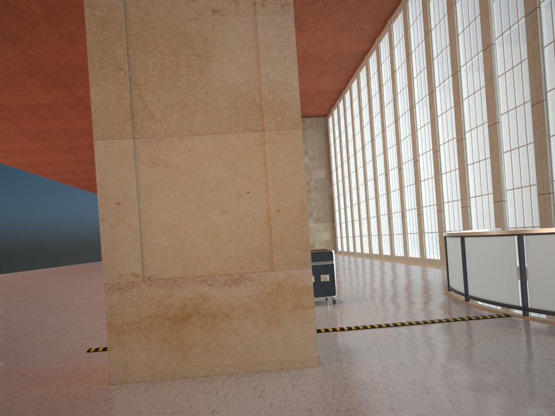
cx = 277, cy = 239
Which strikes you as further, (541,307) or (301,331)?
(541,307)

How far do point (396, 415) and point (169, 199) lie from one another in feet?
13.8

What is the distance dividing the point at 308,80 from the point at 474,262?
39132mm

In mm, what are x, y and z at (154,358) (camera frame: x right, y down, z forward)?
(-1775, 1720, 6936)

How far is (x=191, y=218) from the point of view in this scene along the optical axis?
701 cm

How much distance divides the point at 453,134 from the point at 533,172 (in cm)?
752

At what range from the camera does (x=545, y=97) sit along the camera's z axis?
1802 centimetres

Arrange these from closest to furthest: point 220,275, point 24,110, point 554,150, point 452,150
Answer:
1. point 220,275
2. point 554,150
3. point 452,150
4. point 24,110

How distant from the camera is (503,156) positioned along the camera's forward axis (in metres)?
21.2

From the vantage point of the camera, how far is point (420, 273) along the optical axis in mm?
21165

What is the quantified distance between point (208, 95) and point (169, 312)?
3.22 metres

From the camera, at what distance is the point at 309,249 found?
7.10 metres

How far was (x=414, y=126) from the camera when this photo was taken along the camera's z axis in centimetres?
3139

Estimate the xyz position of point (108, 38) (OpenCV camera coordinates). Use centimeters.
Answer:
(-244, -291, 692)

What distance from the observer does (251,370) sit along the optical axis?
700cm

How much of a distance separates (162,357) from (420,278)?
13925mm

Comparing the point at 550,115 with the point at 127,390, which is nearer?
the point at 127,390

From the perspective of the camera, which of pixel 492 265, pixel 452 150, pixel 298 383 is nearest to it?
pixel 298 383

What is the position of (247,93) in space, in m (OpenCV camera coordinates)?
(-0.44, -2.16, 7.08)

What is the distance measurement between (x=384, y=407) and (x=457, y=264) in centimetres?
831

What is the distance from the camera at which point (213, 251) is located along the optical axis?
7.03 m

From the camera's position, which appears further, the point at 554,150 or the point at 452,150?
the point at 452,150

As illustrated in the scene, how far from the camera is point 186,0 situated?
23.1 ft
